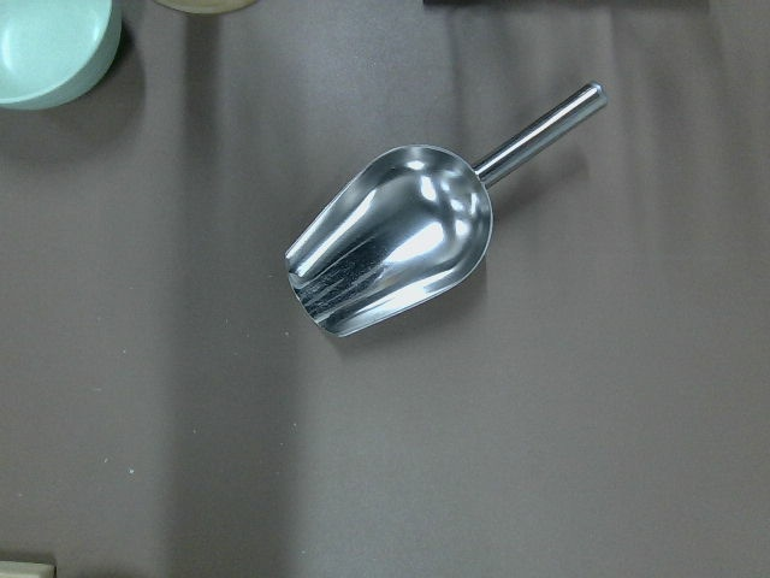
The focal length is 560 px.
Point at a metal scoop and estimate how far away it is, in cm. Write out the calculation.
Pixel: (404, 231)
Edge pixels: (407, 146), (489, 240)
Size in the image = √((489 − 407)² + (240 − 146)²) = 125 px
True size ≈ 8.0 cm
Distance = focal length × true size ÷ size in the image = 560 × 8.0 ÷ 125 = 35.8 cm
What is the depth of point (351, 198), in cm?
36.5
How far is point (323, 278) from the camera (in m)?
0.377
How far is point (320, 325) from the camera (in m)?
0.382
